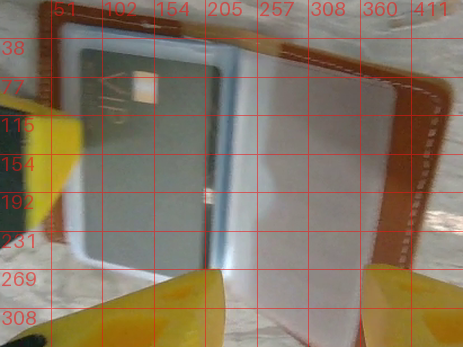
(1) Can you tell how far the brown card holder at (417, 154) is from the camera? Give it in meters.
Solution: 0.145 m
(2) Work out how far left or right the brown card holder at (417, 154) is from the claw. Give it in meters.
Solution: 0.042 m right
